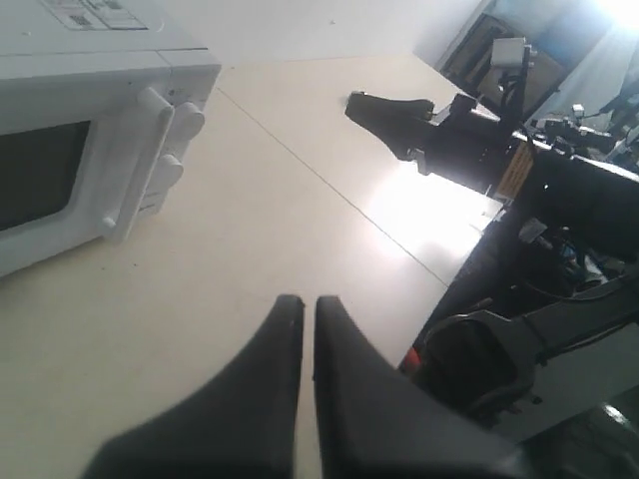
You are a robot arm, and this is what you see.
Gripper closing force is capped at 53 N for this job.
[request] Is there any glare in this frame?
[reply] Yes, there's a bright reflection on the table surface toward the right.
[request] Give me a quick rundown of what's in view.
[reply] A white microwave-style appliance with round knobs sits at the left on a pale tabletop. A dark robot arm reaches in from the right, with black equipment and cables below it. Dark gripper fingers show at the bottom edge.
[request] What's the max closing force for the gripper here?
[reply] The closing force is capped at 53 N.
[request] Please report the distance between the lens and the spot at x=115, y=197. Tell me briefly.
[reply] It's about 50.4cm away.
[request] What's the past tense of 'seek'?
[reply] The past tense of 'seek' is 'sought'.
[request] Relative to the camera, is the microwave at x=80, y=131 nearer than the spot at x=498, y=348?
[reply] yes
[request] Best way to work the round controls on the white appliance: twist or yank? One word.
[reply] Twist
